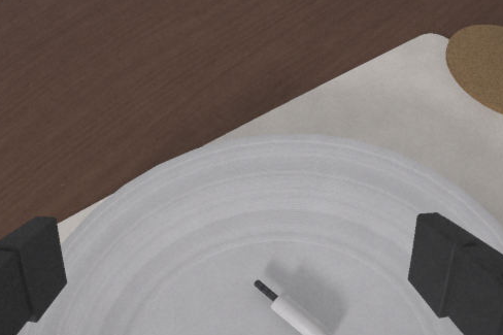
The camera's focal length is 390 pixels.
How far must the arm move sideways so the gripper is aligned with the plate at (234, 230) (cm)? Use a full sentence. The left/right displacement of the plate relative to the tool tip is 0.1 cm left.
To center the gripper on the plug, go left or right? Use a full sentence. With respect to the fingers, the plug is located on the right.
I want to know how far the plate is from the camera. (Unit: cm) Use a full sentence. The image puts the plate at a depth of 19.7 cm.
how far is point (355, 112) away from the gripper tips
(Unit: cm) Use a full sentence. Distance from the claw tips to point (355, 112) is estimated at 16.0 cm.
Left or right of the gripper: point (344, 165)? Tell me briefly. In this image, point (344, 165) sits on the gripper's right.
